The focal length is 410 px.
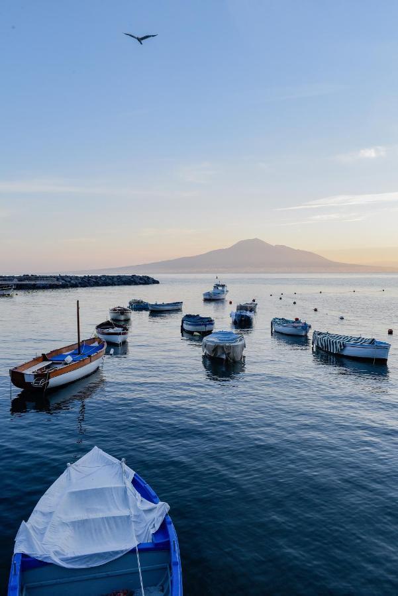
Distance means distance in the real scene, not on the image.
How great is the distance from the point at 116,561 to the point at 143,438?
11.6 m

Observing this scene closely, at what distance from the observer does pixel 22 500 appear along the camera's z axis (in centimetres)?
1605

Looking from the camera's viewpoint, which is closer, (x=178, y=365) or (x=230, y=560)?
(x=230, y=560)

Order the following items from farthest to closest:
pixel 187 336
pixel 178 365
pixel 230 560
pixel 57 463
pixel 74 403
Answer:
pixel 187 336 → pixel 178 365 → pixel 74 403 → pixel 57 463 → pixel 230 560

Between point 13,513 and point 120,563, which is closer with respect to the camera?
point 120,563

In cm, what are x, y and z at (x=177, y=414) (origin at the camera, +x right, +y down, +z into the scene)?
(-135, 738, 2592)

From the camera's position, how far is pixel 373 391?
1281 inches

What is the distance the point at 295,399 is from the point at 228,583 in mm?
18447

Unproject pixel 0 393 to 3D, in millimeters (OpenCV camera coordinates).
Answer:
(-14585, 6977, 29953)

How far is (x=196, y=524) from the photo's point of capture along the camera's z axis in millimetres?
14672

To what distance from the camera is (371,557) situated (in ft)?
43.1

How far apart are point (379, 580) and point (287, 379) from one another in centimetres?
2332

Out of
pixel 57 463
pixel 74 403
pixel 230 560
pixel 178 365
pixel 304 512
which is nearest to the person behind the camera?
pixel 230 560

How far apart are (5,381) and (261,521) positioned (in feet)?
82.6

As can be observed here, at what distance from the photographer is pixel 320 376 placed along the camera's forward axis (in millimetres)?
36875

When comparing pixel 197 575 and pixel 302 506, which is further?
pixel 302 506

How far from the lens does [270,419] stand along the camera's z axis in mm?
25141

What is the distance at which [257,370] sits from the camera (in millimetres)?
38656

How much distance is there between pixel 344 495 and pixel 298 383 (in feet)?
57.9

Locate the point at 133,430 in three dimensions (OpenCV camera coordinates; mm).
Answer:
(-3741, 7539, 23281)

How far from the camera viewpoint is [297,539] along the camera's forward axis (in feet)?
45.7

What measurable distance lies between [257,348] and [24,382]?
95.5 ft

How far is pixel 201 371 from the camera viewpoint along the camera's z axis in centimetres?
3784
